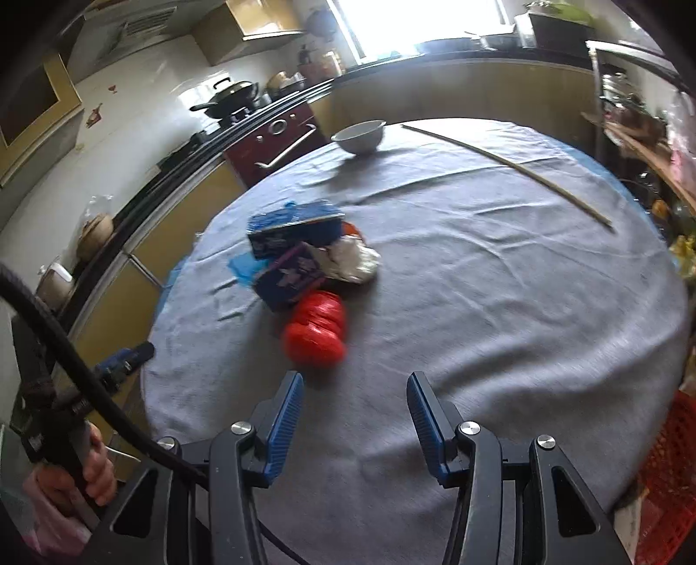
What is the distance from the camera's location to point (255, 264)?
0.28 metres

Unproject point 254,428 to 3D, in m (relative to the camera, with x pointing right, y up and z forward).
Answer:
(-0.032, -0.039, 0.076)

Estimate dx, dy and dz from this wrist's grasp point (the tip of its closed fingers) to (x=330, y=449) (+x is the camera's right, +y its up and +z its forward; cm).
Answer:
(-1.7, -7.2, 5.4)

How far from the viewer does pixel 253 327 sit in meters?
0.30

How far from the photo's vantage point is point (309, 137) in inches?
39.15

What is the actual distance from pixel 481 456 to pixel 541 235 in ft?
0.86

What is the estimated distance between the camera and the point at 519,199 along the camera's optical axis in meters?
0.27

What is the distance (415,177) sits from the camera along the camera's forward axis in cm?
37.5

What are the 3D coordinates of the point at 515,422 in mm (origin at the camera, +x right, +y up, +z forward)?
(111, -78, 145)

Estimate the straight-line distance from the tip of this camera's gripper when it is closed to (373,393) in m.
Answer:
0.08

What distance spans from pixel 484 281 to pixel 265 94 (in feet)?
5.89

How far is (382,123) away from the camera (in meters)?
0.45

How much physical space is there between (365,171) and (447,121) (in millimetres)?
307

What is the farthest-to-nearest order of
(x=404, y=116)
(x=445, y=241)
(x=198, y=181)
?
(x=404, y=116) > (x=198, y=181) > (x=445, y=241)

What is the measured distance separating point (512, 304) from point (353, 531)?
218 mm

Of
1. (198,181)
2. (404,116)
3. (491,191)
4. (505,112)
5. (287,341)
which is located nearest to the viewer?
(287,341)

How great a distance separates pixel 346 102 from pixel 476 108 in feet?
2.37

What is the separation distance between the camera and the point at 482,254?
9.55 inches

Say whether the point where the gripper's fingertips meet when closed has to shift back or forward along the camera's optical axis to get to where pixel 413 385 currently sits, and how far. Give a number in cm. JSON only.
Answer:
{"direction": "back", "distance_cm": 2.1}

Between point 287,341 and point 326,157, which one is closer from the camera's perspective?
point 287,341

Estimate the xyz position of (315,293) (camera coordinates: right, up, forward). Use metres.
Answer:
(-0.032, 0.012, 0.233)

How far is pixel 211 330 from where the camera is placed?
325 mm

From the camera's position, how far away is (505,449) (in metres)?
0.07

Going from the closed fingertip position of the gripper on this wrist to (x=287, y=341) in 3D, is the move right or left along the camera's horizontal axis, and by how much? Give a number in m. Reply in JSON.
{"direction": "left", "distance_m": 0.053}

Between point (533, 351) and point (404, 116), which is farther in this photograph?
point (404, 116)

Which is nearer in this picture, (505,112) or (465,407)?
(465,407)

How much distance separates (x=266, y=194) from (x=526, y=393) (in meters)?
0.61
